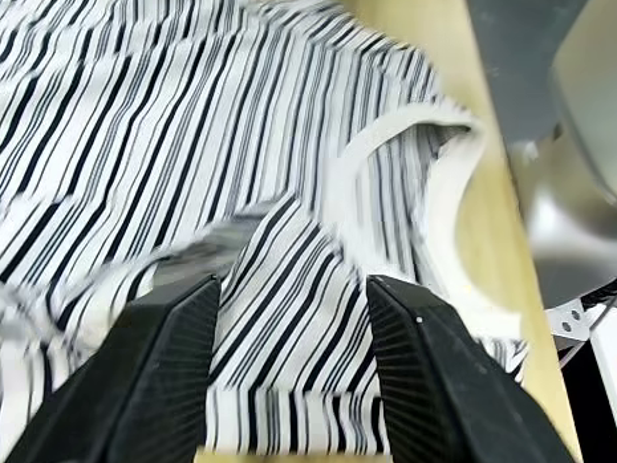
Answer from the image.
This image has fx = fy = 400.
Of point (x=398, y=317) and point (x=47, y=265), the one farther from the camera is point (x=47, y=265).
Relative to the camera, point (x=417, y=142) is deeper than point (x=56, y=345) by 5 in.
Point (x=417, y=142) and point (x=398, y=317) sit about 8 in from each other.
